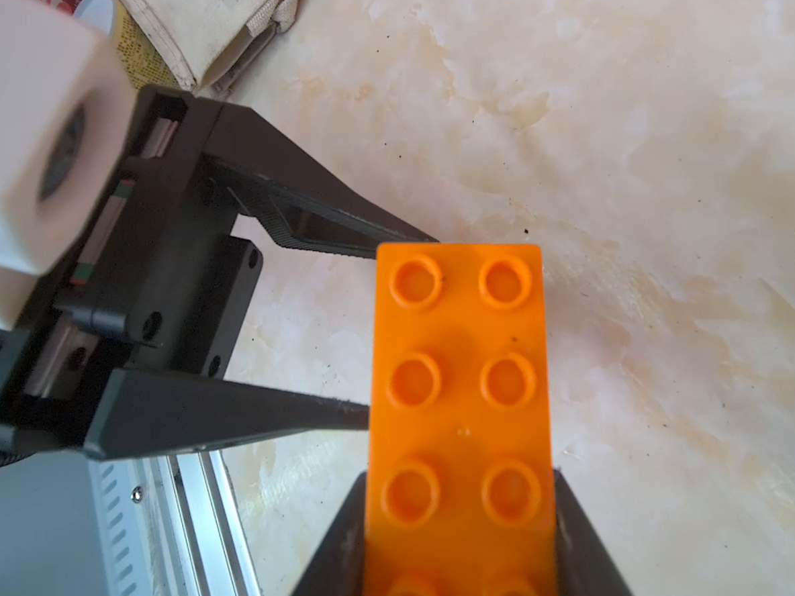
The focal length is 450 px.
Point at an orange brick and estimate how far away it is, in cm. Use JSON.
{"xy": [461, 584], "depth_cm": 6.8}
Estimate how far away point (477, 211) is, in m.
0.236
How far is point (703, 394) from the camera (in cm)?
17.8
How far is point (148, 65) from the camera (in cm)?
34.5
